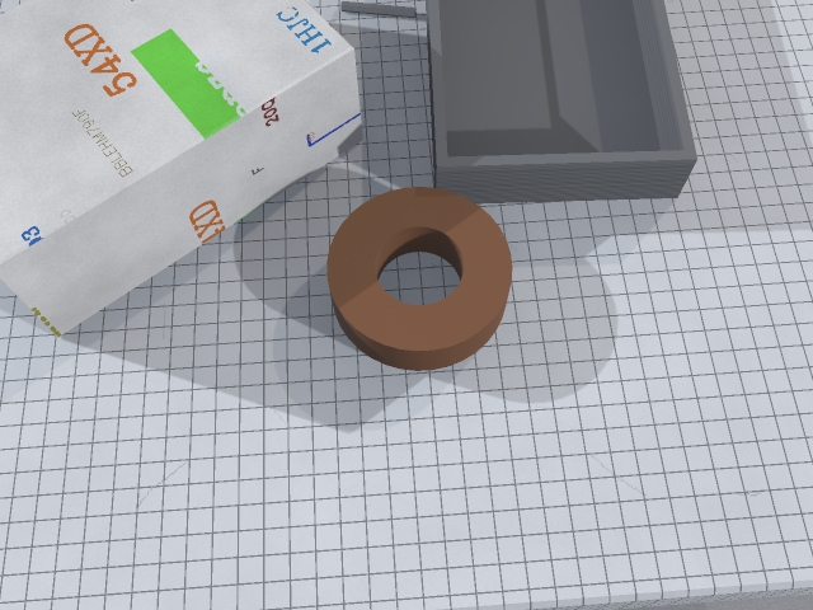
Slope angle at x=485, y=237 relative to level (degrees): 0
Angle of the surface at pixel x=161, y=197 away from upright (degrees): 0
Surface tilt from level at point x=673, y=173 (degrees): 90
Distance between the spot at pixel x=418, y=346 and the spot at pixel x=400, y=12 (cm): 16.9
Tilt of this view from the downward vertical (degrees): 25
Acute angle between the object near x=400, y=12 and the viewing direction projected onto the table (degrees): 81
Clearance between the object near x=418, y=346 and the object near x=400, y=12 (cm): 10.1
